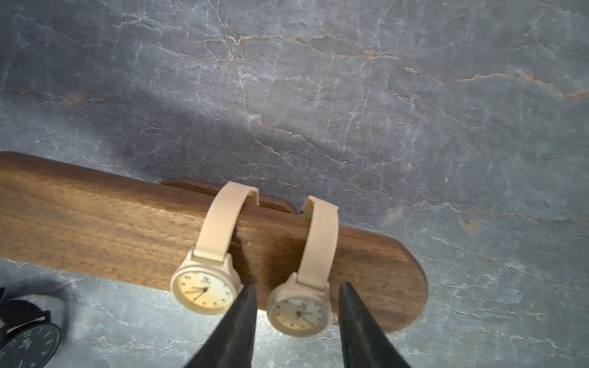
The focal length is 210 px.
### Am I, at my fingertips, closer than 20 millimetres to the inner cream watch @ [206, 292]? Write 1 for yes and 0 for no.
0

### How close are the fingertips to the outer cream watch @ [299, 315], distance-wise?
0.5 inches

